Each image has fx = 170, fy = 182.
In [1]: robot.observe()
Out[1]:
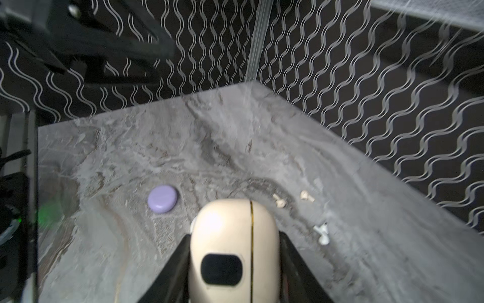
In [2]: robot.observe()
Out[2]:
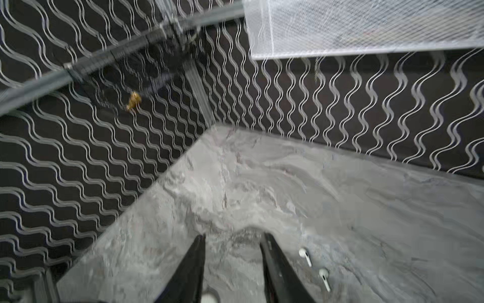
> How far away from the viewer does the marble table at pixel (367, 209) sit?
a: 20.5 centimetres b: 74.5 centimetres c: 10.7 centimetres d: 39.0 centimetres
d: 39.0 centimetres
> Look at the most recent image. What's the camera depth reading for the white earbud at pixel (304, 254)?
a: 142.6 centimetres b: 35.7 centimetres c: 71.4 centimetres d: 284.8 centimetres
b: 35.7 centimetres
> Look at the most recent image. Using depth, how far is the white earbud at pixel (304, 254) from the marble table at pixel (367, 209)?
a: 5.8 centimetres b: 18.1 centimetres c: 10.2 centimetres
b: 18.1 centimetres
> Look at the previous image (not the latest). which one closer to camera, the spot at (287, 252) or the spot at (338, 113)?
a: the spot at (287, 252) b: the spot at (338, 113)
a: the spot at (287, 252)
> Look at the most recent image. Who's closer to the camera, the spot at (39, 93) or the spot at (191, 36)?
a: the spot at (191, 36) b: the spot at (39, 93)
b: the spot at (39, 93)
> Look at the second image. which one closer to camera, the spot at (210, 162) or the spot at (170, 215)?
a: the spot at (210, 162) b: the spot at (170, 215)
b: the spot at (170, 215)
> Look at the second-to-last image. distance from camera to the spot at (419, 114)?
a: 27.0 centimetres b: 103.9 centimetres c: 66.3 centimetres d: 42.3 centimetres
d: 42.3 centimetres
